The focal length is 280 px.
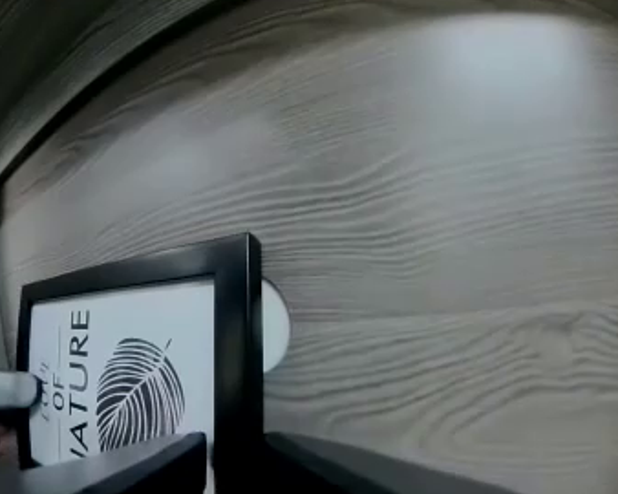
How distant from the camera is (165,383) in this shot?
3.87 inches

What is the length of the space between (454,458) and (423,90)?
0.465 feet

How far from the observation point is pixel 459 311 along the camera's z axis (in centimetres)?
9.8

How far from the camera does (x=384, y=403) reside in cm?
9.9

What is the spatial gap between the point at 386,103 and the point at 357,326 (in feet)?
0.286

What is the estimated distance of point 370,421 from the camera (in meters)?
0.099

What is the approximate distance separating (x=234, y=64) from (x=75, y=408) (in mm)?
210

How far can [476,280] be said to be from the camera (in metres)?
0.098

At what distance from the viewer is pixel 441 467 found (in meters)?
0.091

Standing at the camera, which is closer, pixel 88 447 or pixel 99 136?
pixel 88 447

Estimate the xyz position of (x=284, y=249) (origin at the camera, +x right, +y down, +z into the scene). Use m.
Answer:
(-0.010, 0.001, 0.114)

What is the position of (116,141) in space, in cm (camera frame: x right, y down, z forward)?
(-11.2, -7.1, 14.1)

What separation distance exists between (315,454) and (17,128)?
0.332 meters

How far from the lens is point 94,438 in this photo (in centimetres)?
9.5

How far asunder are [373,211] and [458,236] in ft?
0.103

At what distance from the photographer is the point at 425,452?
93 millimetres

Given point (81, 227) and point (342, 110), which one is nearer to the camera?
point (342, 110)

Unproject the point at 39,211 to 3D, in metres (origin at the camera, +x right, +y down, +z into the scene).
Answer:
(-0.214, -0.042, 0.160)

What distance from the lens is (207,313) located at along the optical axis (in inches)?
4.01

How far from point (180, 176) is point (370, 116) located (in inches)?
3.54

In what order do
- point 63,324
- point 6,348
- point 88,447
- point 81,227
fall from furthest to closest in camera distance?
point 6,348 > point 81,227 > point 63,324 > point 88,447

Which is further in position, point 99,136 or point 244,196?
point 99,136

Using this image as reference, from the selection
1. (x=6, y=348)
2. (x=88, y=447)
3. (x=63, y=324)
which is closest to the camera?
(x=88, y=447)
